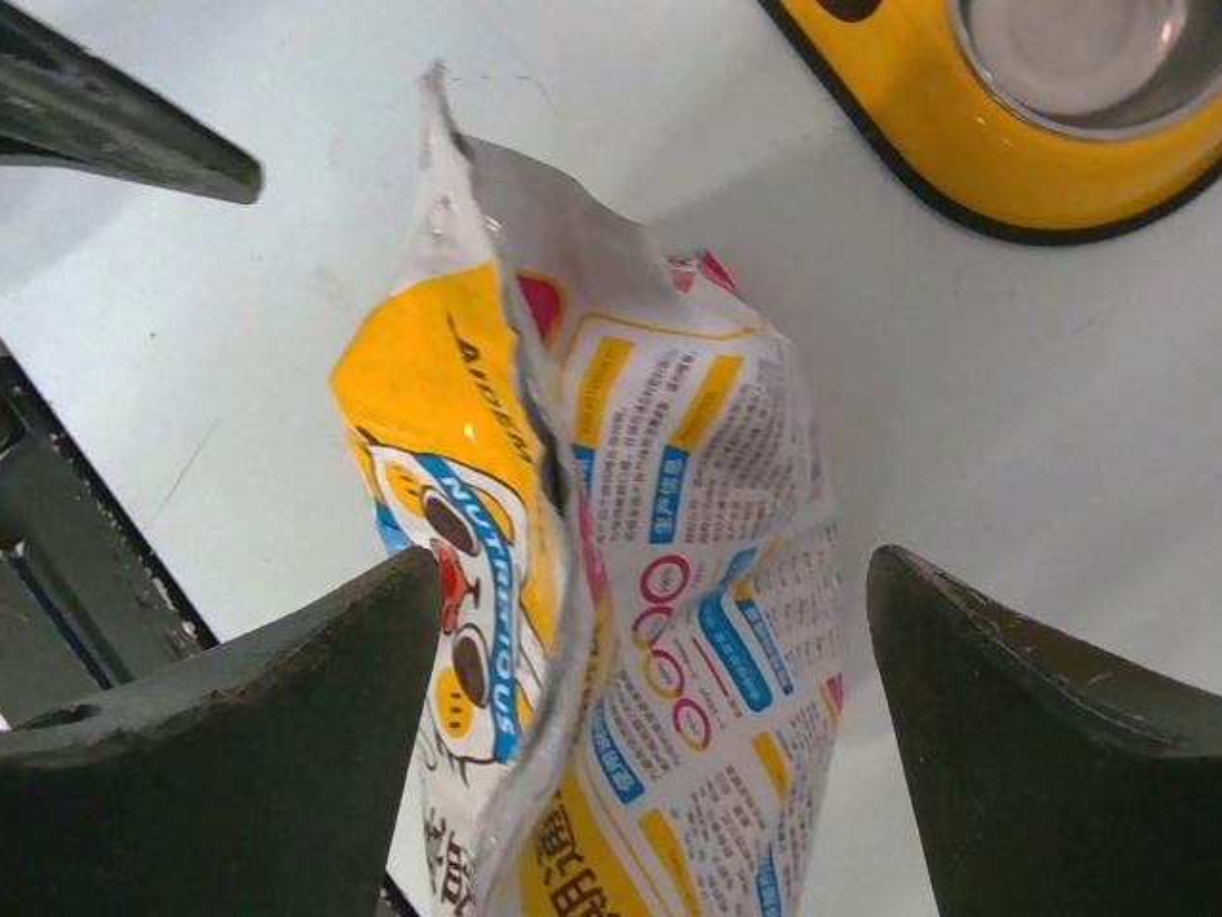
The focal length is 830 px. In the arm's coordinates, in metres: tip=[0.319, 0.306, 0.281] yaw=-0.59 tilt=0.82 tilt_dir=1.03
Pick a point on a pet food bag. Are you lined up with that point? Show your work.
Pet food bag: at (631, 482)
Spot straight below the gripper: (672, 493)
Offset right in the image: about -0.012 m
Offset up in the image: about 0.004 m
Image right, in the arm's axes = (cos(yaw), sin(yaw)) = (cos(-0.59), sin(-0.59)) = (0.831, -0.556)
Image up, in the arm's axes = (-sin(yaw), cos(yaw)) = (0.556, 0.831)
Move = offset right * image right + offset up * image up = -0.012 * (0.831, -0.556) + 0.004 * (0.556, 0.831) = (-0.008, 0.010) m
New position = tip + move = (0.319, 0.306) + (-0.008, 0.010) = (0.311, 0.316) m
Distance to move = sqrt((-0.008)^2 + 0.010^2) = 0.013 m
Lined up (within 0.02 m)? 0.013 < 0.02, so yes
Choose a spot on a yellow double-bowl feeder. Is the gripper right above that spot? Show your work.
Yellow double-bowl feeder: at (1058, 113)
Spot straight below the gripper: (672, 493)
Offset right in the image: about 0.181 m
Offset up in the image: about 0.165 m
Image right, in the arm's axes = (cos(yaw), sin(yaw)) = (cos(-0.59), sin(-0.59)) = (0.831, -0.556)
Image up, in the arm's axes = (-sin(yaw), cos(yaw)) = (0.556, 0.831)
Move = offset right * image right + offset up * image up = 0.181 * (0.831, -0.556) + 0.165 * (0.556, 0.831) = (0.242, 0.036) m
New position = tip + move = (0.319, 0.306) + (0.242, 0.036) = (0.561, 0.342) m
Distance to move = sqrt(0.242^2 + 0.036^2) = 0.245 m
Lined up (within 0.02 m)? 0.245 >= 0.02, so no
